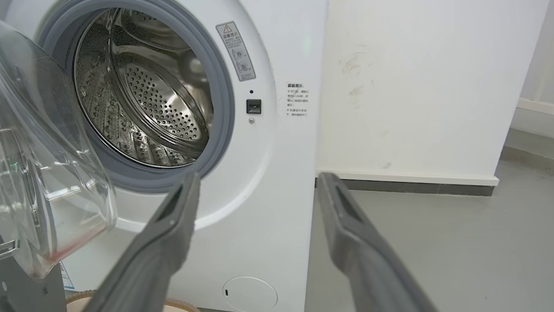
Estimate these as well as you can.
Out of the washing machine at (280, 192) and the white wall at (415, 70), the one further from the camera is the white wall.
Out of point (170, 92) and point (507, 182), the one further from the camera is point (507, 182).
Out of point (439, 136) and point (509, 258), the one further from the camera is point (439, 136).
